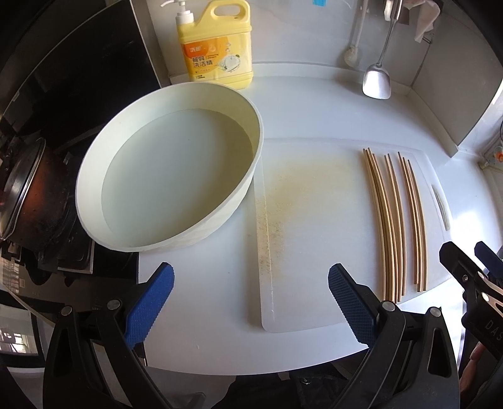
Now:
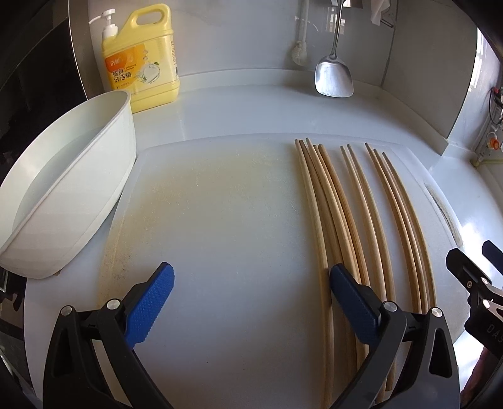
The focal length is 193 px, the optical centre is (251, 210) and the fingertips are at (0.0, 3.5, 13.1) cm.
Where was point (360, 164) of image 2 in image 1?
[394, 170]
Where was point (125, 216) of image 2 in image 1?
[265, 196]
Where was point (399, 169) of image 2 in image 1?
[416, 172]
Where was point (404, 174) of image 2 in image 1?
[419, 176]
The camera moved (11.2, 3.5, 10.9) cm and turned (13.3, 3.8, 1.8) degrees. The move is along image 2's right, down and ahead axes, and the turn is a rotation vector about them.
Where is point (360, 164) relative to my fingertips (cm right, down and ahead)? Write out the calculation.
Same point in image 1: (394, 170)
Lens distortion: too large to triangulate
Depth by eye ~ 18.3 cm
Right of the camera ~ 11.9 cm
Down from the camera ~ -5.0 cm
From the fingertips = (right, down, depth) - fingertips = (11.9, -5.0, 18.3) - (0.0, 3.5, 13.1) = (11.9, -8.5, 5.2) cm
Between the fingers? no
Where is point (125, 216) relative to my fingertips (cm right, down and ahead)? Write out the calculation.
Same point in image 1: (265, 196)
Lens distortion: too large to triangulate
Depth by eye ~ 14.1 cm
Right of the camera ~ -10.9 cm
Down from the camera ~ 0.5 cm
From the fingertips = (right, down, depth) - fingertips = (-10.9, 0.5, 14.1) - (0.0, 3.5, 13.1) = (-10.9, -3.0, 1.0) cm
Between the fingers? no
